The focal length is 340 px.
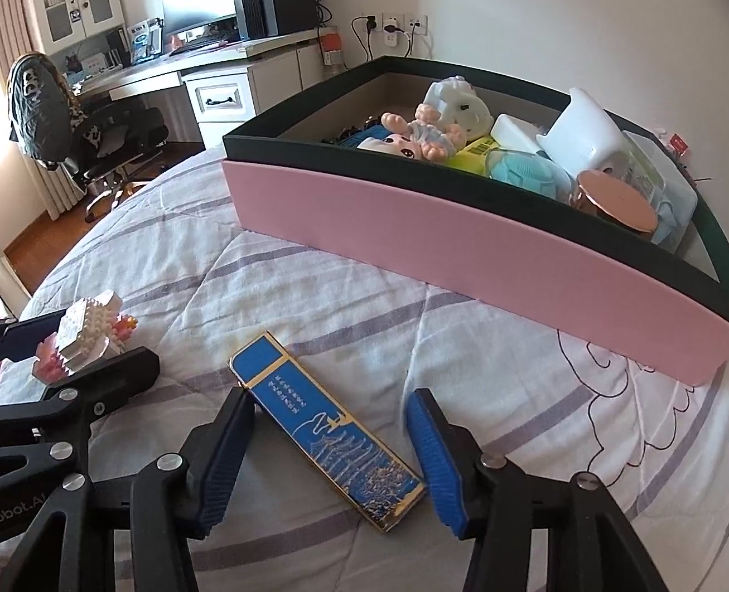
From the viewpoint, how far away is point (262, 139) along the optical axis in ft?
0.468

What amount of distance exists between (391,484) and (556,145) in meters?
0.206

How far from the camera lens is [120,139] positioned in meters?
1.227

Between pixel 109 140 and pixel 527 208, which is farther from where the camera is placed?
pixel 109 140

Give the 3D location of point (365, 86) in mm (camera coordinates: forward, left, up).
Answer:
(261, -5, 184)

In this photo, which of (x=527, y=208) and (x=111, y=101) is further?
(x=111, y=101)

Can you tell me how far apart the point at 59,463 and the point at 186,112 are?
7.575 feet

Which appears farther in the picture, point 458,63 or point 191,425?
point 458,63

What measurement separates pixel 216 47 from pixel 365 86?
3.490 feet

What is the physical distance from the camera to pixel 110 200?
1513 millimetres

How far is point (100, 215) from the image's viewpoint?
1495 mm

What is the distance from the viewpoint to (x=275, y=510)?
0.093 m

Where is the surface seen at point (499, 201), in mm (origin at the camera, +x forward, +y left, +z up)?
(117, -50, 35)

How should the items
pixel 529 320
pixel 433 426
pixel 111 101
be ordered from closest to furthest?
1. pixel 433 426
2. pixel 529 320
3. pixel 111 101

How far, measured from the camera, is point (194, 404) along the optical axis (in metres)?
0.116

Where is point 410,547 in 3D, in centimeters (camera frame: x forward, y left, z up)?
(8.6, -1.7, -7.8)

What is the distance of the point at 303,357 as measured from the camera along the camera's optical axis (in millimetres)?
132

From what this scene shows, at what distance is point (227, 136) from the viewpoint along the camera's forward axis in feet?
0.491

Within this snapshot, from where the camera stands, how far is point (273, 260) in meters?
0.168

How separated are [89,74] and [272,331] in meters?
2.456

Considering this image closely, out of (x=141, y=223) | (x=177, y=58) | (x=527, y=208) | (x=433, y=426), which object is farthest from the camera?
(x=177, y=58)

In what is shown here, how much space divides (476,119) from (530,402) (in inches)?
8.23

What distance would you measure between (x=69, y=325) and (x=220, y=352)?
69 mm
